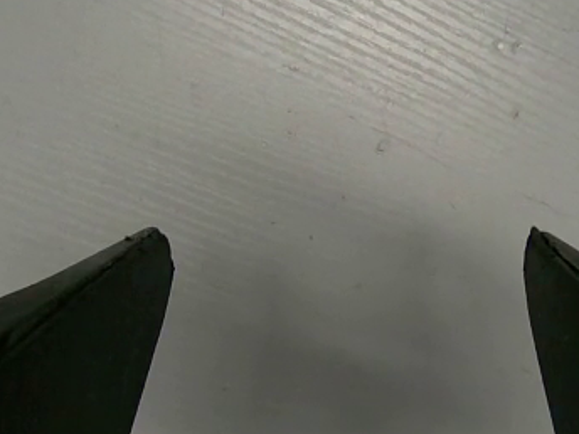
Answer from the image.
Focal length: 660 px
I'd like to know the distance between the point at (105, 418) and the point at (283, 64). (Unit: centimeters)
13.3 cm

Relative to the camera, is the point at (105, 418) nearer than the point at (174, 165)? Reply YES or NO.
YES

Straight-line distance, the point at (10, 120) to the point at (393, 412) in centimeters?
16.4 cm

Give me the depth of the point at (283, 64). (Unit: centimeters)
21.9 cm

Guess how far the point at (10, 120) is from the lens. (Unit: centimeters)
22.9 cm

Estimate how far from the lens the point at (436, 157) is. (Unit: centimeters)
22.0 cm

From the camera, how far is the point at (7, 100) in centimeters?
22.8 cm

